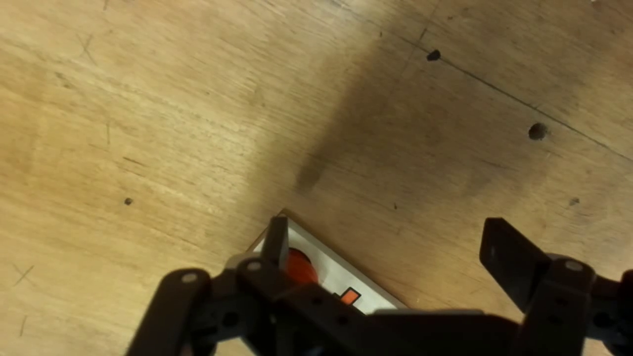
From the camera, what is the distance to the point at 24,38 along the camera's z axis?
0.571ft

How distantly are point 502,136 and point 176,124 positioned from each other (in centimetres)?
17.1

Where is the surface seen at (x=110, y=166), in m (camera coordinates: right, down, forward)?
(-0.112, -0.007, 0.195)

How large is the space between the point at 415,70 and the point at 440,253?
0.349ft

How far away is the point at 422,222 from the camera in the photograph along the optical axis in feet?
0.683

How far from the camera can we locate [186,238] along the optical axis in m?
0.209

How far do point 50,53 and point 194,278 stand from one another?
0.486 feet

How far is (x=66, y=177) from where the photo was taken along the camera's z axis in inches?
7.74

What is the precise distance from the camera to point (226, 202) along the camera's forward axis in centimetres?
20.3

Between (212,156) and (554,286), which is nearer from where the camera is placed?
(554,286)

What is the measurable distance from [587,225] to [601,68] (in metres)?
0.088

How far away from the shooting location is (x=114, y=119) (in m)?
0.187

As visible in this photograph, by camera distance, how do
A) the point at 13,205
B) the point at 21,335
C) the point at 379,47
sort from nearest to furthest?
the point at 379,47 → the point at 13,205 → the point at 21,335

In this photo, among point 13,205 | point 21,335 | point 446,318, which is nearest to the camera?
point 446,318

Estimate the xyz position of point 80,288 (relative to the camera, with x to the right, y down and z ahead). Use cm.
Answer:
(-14.3, 6.5, 21.9)

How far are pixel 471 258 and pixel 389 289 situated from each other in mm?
52

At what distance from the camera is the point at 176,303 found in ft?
0.315

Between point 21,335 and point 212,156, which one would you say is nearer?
point 212,156

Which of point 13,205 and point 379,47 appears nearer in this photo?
point 379,47

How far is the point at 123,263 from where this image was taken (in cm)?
21.4

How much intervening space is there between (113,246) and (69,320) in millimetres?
63

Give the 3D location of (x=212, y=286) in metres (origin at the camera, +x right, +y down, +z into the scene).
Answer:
(-0.032, 0.032, 0.111)

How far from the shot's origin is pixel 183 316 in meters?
0.091
